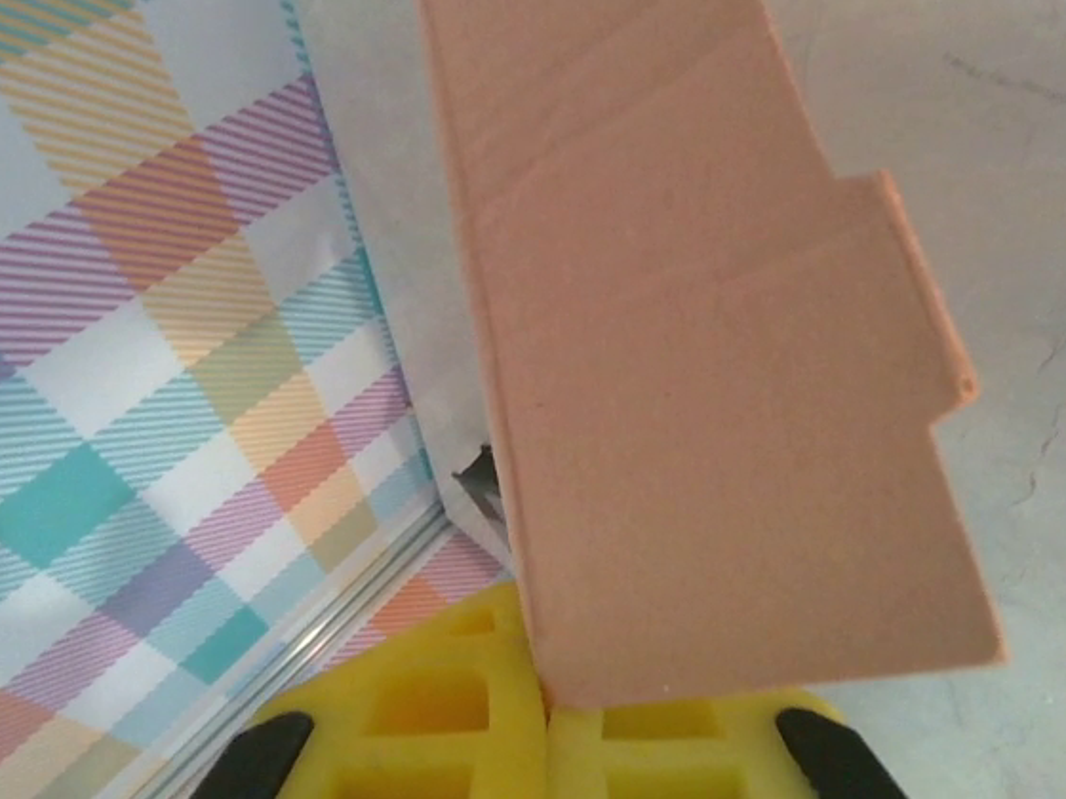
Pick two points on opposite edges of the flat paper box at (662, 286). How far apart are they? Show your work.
Real span ≈ 4.3 cm
Edges: (476, 320), (916, 242)
Span in pixels = √((916 - 476)² + (320 - 242)²) = 447 px
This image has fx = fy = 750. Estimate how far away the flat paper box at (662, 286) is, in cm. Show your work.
Distance = focal length · real span / span in pixels = 750 · 4.3 / 447 = 7.2 cm
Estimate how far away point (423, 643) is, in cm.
7.5
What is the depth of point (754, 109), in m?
0.070
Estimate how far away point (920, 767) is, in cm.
52.5
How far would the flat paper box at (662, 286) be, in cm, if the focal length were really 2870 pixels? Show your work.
Distance = focal length · real span / span in pixels = 2870 · 4.3 / 447 = 27.6 cm
